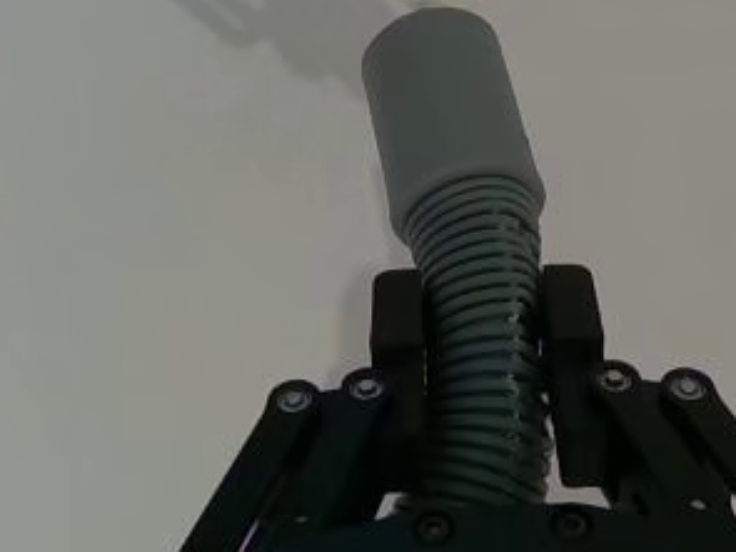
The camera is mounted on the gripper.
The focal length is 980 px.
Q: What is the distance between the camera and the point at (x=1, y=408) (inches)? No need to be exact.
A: 10 inches
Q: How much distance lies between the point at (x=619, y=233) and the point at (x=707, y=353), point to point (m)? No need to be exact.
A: 0.04 meters
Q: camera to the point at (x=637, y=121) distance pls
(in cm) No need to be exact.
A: 32 centimeters
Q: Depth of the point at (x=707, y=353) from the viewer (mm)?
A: 281 millimeters
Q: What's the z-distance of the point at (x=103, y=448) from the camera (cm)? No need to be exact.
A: 26 centimeters
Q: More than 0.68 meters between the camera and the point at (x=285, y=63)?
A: nope
